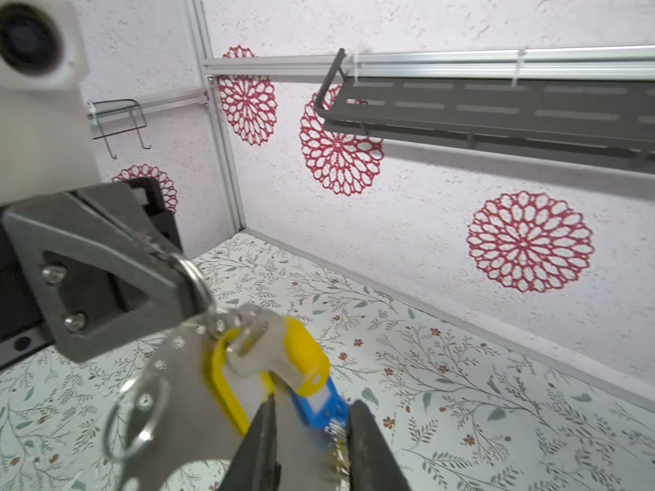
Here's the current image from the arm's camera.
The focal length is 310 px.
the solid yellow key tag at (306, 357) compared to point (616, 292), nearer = solid yellow key tag at (306, 357)
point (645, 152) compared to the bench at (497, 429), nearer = point (645, 152)
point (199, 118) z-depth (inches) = 30.8
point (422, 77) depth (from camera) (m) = 0.461
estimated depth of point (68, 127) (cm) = 13.7
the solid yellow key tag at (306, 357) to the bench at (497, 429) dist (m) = 0.447
